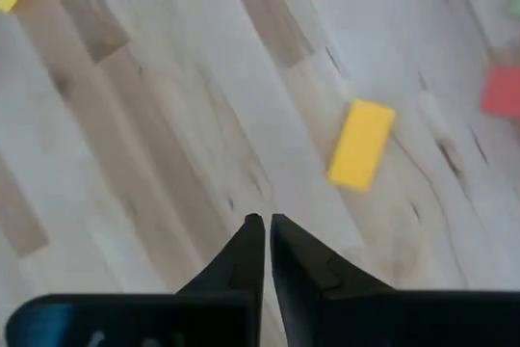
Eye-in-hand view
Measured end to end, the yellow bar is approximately 2.4 in.
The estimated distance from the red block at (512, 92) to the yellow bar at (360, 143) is 4.0 in.
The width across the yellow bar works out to 1.2 in.
